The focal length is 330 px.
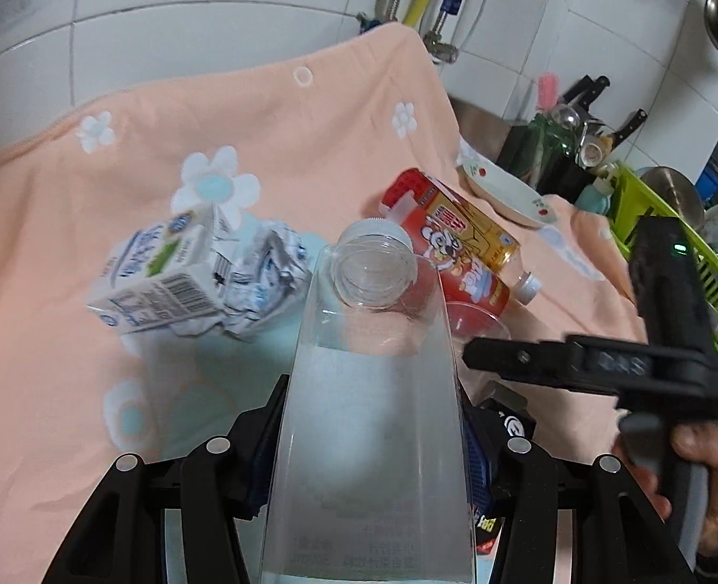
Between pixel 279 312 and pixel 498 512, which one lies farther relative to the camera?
pixel 279 312

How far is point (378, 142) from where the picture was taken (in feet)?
1.24

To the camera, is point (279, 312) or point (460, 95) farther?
point (460, 95)

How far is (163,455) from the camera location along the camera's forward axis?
15.5cm

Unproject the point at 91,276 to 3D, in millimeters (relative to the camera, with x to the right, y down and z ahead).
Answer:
(-232, -14, 212)

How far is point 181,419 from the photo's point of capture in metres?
0.17

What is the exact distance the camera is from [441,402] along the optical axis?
0.09m

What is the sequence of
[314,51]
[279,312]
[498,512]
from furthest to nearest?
1. [314,51]
2. [279,312]
3. [498,512]

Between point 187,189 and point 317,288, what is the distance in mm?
237

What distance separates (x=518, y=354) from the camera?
14.8cm

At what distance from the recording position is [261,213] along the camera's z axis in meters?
0.33

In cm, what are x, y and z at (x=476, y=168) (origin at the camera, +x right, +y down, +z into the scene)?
(20.8, -22.3, 53.0)

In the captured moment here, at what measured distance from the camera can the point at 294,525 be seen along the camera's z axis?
0.205ft

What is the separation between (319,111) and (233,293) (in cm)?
24.8

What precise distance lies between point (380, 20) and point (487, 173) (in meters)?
0.33

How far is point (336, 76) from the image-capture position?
328 mm

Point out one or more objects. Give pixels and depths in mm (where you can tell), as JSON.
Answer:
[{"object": "peach flowered cloth", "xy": [102, 381], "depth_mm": 171}, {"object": "clear plastic bottle", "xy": [371, 460]}]

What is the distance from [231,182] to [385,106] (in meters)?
0.21
